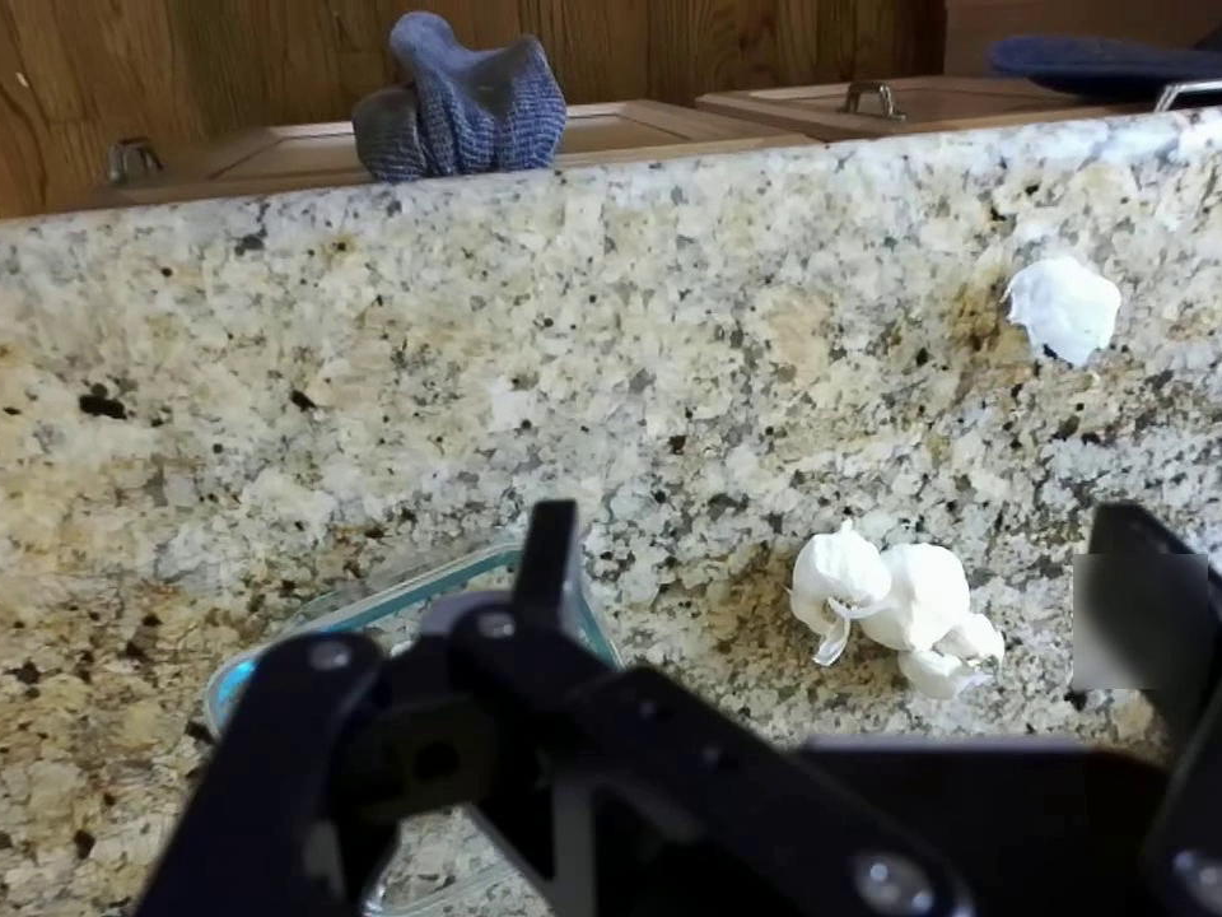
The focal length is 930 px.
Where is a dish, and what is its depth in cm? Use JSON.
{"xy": [388, 609], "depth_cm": 38.0}
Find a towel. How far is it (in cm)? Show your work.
Location: (462, 101)
Edges: (361, 101), (557, 82)
Span in pixels = √((557 − 361)² + (101 − 82)²) = 197 px
True span ≈ 11.0 cm
Depth = focal length × true span / span in pixels = 930 × 11.0 / 197 = 51.9 cm
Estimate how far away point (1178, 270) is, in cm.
47.0
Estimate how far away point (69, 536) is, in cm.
40.1
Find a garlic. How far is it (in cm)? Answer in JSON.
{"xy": [918, 599], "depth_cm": 46.7}
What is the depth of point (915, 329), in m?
0.45
